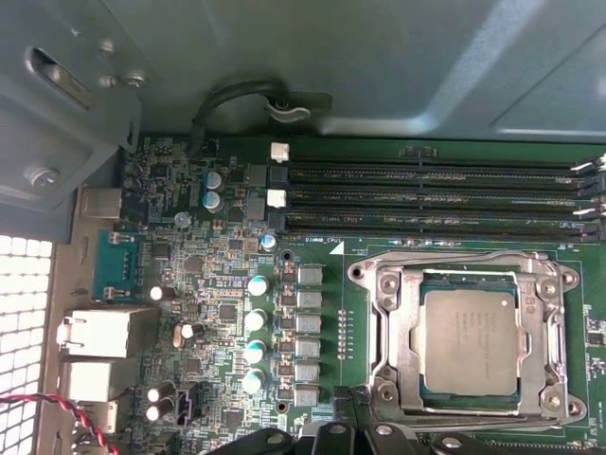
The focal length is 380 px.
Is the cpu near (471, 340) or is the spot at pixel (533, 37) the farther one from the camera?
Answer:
the cpu near (471, 340)
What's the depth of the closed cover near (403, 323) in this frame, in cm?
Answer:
16.0 cm
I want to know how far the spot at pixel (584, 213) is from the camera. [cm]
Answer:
16.5 cm
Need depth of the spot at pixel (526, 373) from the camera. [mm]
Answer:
156 mm
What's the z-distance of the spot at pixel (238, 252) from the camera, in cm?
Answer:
17.3 cm
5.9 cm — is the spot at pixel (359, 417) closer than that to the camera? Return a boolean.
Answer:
false
